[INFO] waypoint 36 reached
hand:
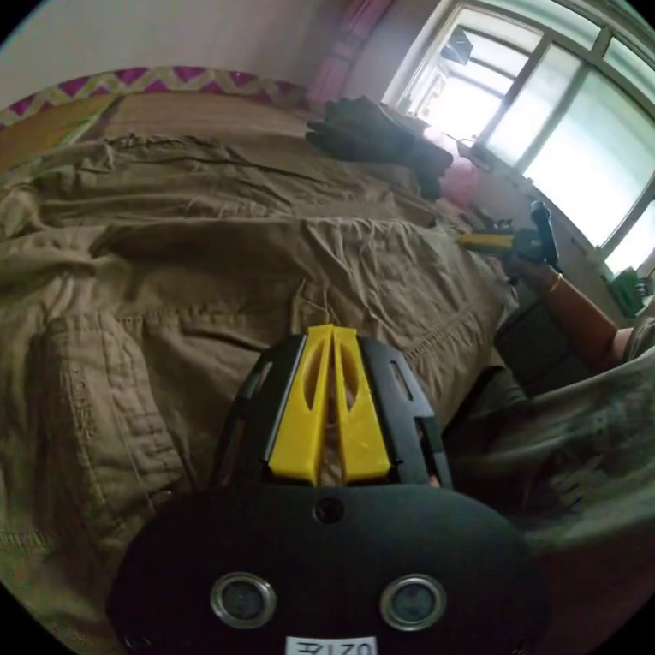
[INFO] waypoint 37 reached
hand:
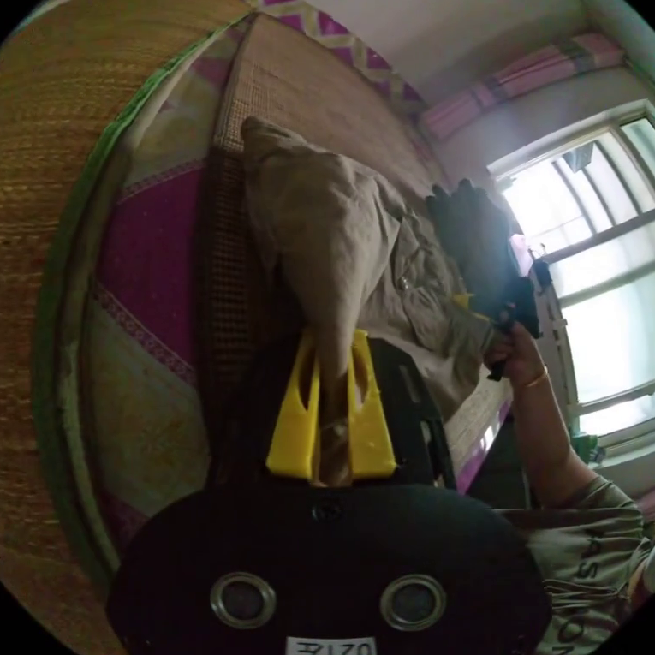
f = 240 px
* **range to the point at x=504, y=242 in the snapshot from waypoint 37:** 523 mm
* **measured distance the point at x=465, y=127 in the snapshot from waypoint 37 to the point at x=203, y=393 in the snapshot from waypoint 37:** 2028 mm
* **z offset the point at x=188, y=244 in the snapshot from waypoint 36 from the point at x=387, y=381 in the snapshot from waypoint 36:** 98 mm
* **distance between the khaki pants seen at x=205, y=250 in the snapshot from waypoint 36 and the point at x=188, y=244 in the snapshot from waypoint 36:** 17 mm
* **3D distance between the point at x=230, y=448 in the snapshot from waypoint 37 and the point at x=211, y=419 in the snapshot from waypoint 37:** 76 mm
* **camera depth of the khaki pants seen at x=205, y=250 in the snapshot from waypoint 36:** 194 mm
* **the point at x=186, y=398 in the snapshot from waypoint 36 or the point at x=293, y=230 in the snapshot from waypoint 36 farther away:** the point at x=293, y=230 in the snapshot from waypoint 36
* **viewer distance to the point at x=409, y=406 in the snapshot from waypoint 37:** 78 mm
